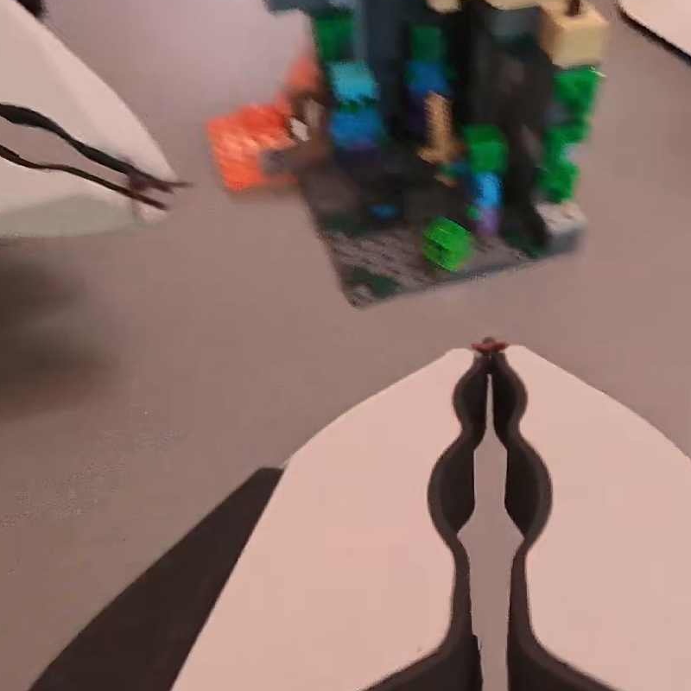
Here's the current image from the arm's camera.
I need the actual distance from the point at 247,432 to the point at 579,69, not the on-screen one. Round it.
~17 centimetres
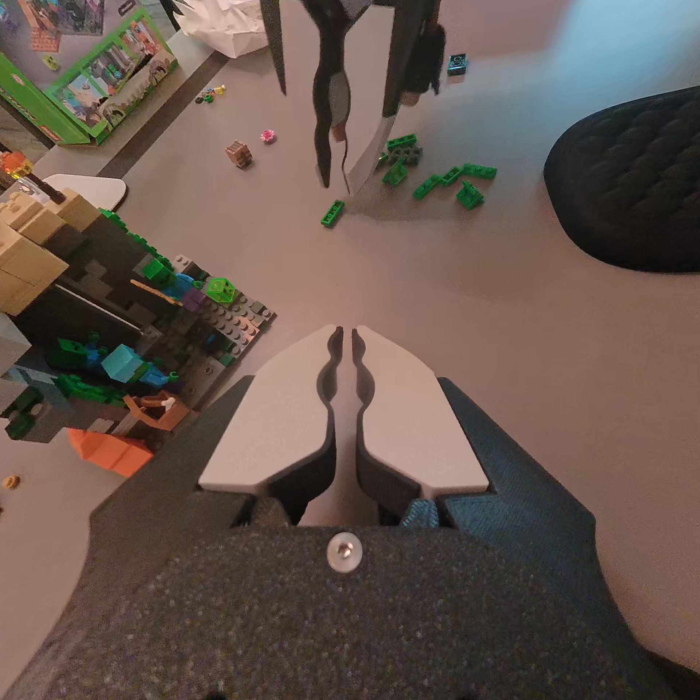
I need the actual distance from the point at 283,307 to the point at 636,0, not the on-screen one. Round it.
~41 centimetres
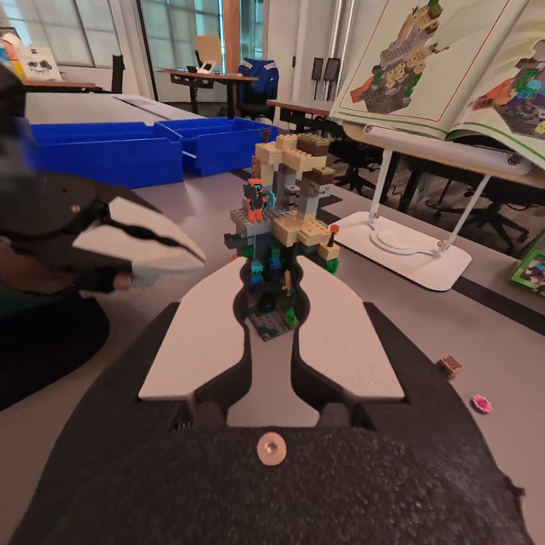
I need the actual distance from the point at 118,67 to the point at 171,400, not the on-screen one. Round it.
~384 centimetres
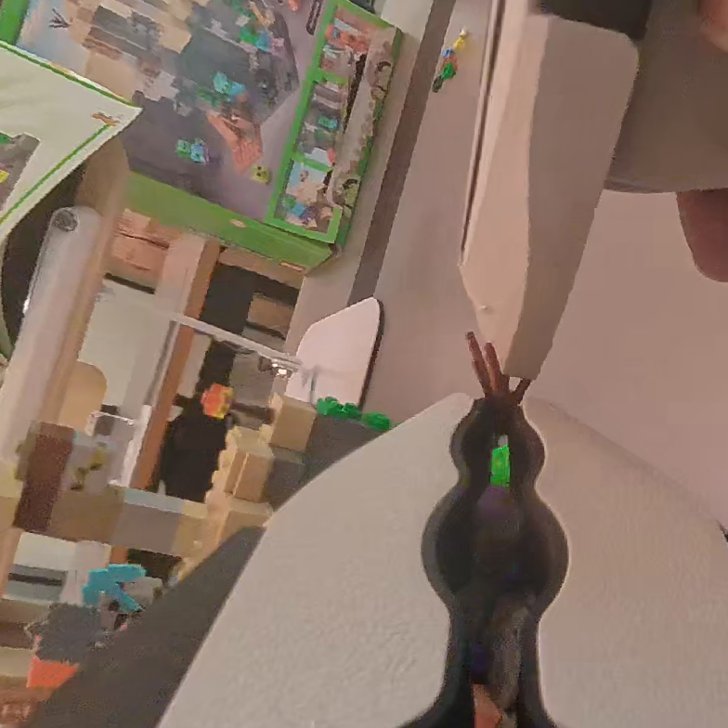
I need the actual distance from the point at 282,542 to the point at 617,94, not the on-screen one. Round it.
~7 centimetres
